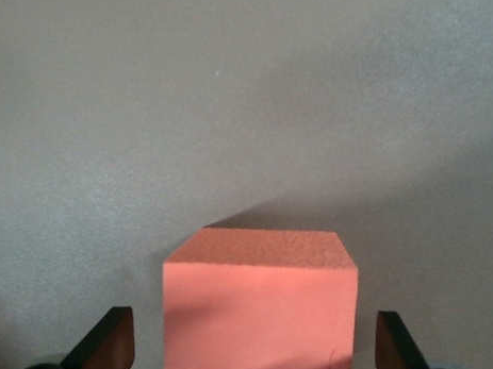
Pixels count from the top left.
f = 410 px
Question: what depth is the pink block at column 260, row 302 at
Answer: 12.6 cm

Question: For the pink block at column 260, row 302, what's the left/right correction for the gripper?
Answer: 0.4 cm to the right

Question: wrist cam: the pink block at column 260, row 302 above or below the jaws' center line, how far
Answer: 2.7 cm up

